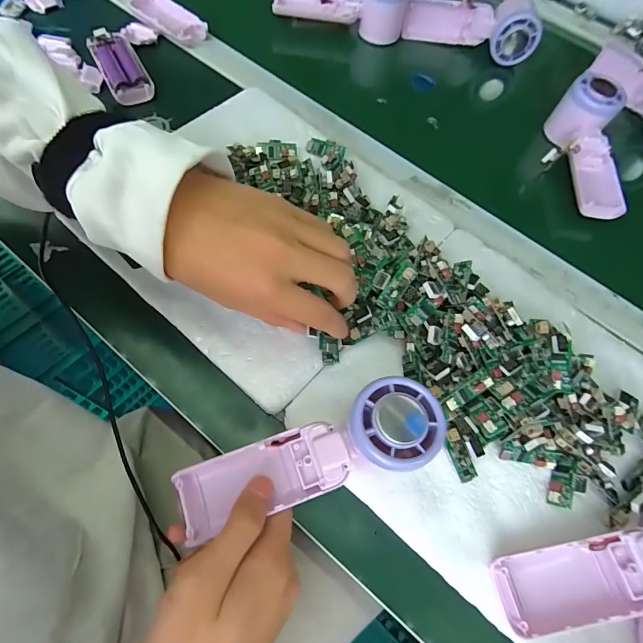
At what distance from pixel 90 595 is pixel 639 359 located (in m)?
0.471

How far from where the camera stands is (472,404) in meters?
0.268

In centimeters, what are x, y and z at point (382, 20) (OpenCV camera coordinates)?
(7.6, -37.8, 50.8)

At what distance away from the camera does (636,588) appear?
0.224m

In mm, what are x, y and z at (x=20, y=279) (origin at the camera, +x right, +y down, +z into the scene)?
(-561, -75, 684)

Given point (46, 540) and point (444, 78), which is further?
point (444, 78)

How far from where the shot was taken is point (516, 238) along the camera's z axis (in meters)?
0.381

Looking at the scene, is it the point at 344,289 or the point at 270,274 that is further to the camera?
the point at 344,289

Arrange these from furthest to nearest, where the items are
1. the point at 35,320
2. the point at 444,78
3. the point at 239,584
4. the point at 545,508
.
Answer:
the point at 35,320, the point at 444,78, the point at 545,508, the point at 239,584

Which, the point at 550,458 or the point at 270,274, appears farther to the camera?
the point at 550,458

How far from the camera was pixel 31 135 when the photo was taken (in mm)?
203

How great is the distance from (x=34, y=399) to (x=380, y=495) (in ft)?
0.859

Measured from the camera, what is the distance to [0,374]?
248 millimetres

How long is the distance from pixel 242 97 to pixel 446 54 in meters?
0.311

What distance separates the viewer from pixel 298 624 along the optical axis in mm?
303

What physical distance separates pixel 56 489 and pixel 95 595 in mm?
83

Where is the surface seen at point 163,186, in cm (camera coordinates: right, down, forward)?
(-8.2, -6.8, 19.6)

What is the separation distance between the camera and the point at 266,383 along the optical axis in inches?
10.91

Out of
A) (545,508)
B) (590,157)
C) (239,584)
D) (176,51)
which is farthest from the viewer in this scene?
(176,51)

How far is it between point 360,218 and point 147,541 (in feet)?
1.058

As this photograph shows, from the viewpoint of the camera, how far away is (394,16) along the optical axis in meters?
0.505

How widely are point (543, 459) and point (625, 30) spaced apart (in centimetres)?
64.0

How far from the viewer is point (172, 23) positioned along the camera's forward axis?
462 mm
